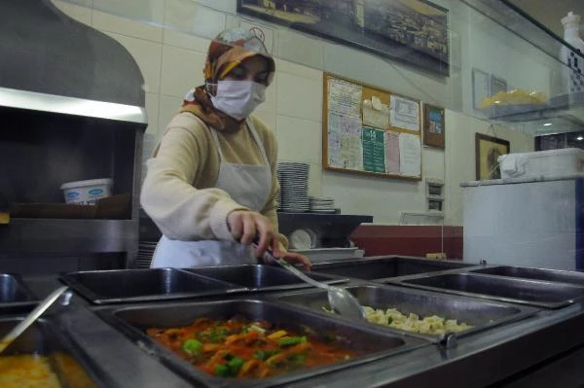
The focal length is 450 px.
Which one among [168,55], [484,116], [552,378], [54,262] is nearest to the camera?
[552,378]

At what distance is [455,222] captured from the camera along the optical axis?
4914mm

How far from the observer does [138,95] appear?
2672mm

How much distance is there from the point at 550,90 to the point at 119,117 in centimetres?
218

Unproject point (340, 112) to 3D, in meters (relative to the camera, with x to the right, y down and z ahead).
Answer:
(0.45, -0.76, 4.18)

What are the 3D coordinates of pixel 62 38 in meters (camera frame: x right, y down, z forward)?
(-1.28, -0.87, 2.53)

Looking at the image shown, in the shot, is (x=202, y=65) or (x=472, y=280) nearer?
(x=472, y=280)

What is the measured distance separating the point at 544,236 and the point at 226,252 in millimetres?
1959

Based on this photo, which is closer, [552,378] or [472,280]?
[552,378]

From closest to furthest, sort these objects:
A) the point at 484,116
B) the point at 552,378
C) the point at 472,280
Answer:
the point at 552,378, the point at 472,280, the point at 484,116

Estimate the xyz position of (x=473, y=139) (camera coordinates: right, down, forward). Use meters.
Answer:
(2.11, -0.63, 5.25)

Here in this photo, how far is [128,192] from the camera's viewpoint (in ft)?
8.36

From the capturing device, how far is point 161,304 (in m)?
1.04

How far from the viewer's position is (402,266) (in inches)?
83.0

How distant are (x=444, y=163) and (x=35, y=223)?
4211mm

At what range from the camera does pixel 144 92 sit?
2773 millimetres

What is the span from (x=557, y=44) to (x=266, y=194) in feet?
4.73

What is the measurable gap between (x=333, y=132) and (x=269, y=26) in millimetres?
2859

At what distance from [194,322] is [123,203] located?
5.19 feet

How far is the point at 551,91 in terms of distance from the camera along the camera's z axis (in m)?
2.15

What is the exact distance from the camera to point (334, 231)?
3.34 m

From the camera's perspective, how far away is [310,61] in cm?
152

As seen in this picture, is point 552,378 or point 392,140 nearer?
point 552,378
